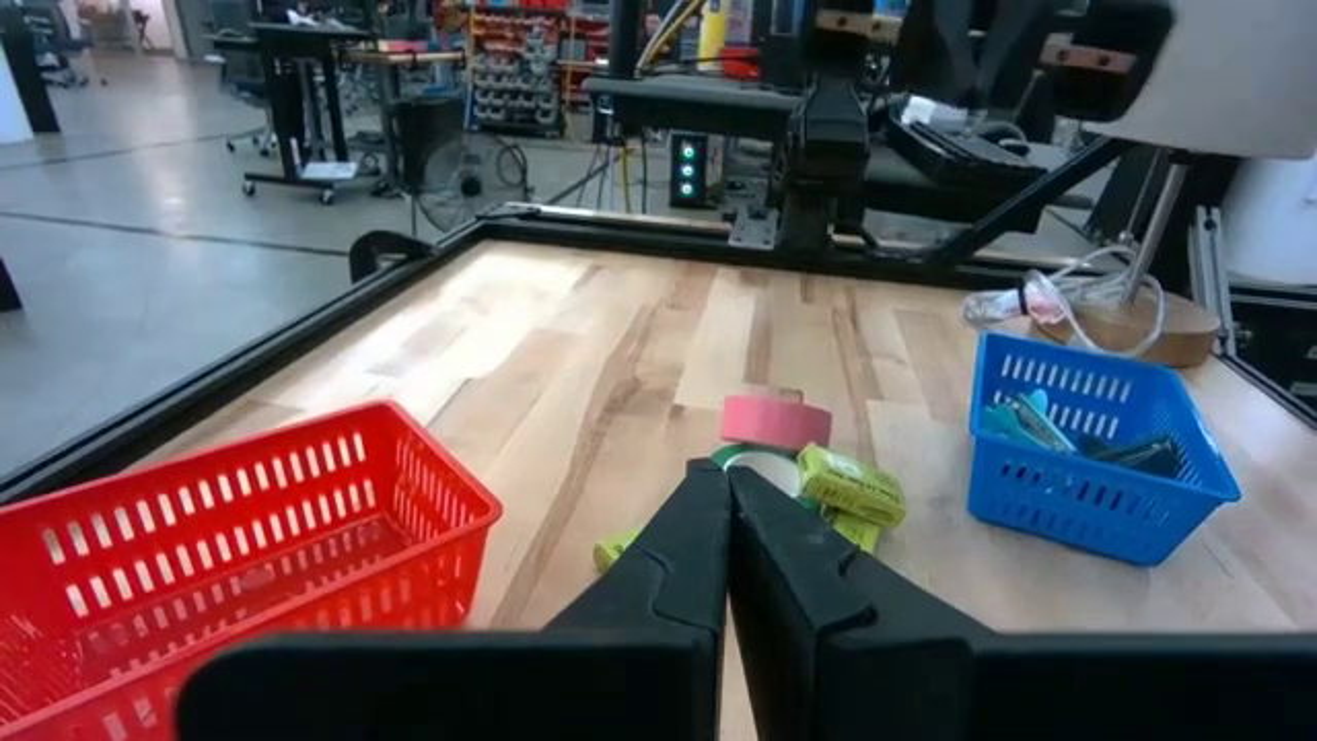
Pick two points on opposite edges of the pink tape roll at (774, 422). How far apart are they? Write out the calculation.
Real size ~ 5.5 cm
Opposite edges: (724, 416), (830, 431)
Apparent size = sqrt((830 - 724)**2 + (431 - 416)**2) = 107 px
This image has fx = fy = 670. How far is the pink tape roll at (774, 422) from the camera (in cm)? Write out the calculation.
Distance from the camera = focal length * real size / apparent size = 670 * 5.5 / 107 = 34.4 cm
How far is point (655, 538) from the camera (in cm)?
7.8
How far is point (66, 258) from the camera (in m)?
2.66
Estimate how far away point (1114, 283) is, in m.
0.61
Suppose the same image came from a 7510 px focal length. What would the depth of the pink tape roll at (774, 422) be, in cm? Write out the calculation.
Distance from the camera = focal length * real size / apparent size = 7510 * 5.5 / 107 = 386.0 cm
